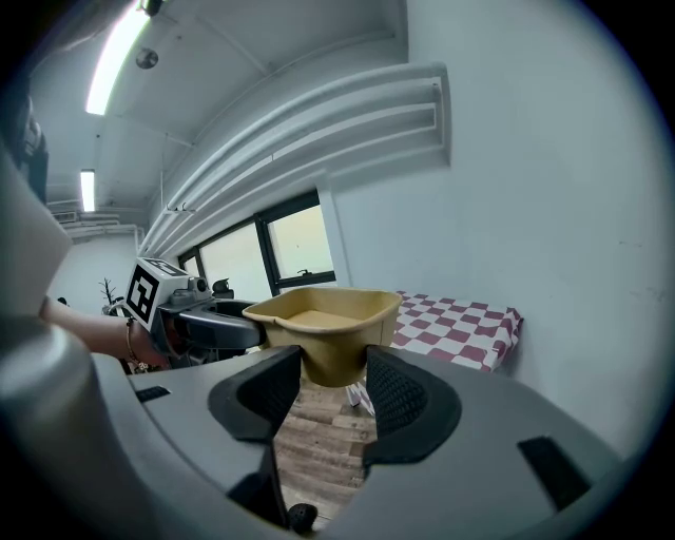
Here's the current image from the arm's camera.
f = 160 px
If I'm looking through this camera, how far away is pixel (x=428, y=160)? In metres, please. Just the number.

0.967

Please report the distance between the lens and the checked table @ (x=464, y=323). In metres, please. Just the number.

0.541

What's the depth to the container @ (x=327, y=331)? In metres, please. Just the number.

0.094

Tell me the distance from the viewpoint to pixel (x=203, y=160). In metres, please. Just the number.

1.456

